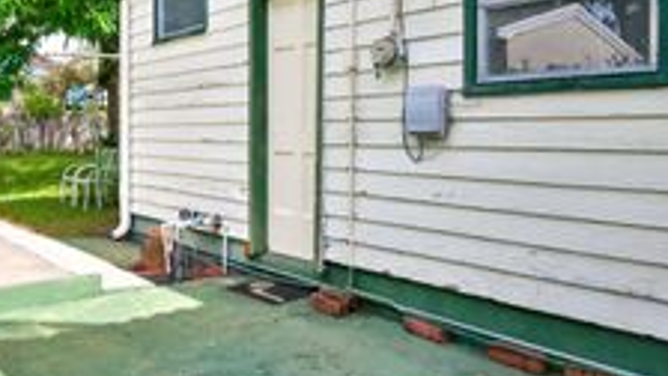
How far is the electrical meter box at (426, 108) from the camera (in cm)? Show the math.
Edges: (429, 84), (429, 138)
Real size ≈ 28.7 cm
Size in pixels = 138 − 84 = 54 px
Focal length ≈ 670 px
Depth = focal length × real size / size in pixels = 670 × 28.7 / 54 = 356.1 cm
